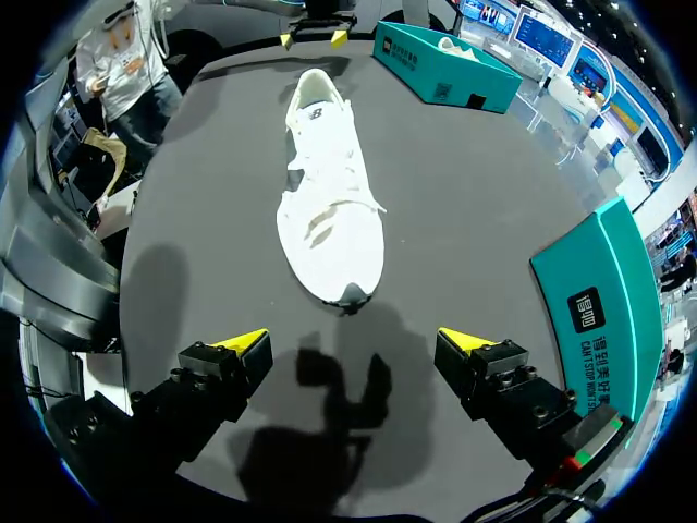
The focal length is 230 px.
Prompt: Quick one: depth of the surface at (525, 204)?
[a] 3062 millimeters
[b] 687 millimeters
[c] 325 millimeters
[d] 1450 millimeters
Response: c

Prompt: From where this photo was taken, how far away is the surface at (410, 436)?
[a] 117 millimeters
[b] 180 millimeters
Response: b

Prompt: Let me know the depth of the surface at (537, 336).
[a] 491 millimeters
[b] 228 millimeters
[c] 106 millimeters
[d] 49 millimeters
Response: b

Prompt: How far away does the surface at (339, 116) sit from the point where this was shot?
[a] 481 millimeters
[b] 225 millimeters
[c] 1029 millimeters
[d] 105 millimeters
Response: b

Prompt: camera to the surface at (499, 98) distance pls
[a] 139 millimeters
[b] 422 millimeters
[c] 242 millimeters
[d] 80 millimeters
Response: b

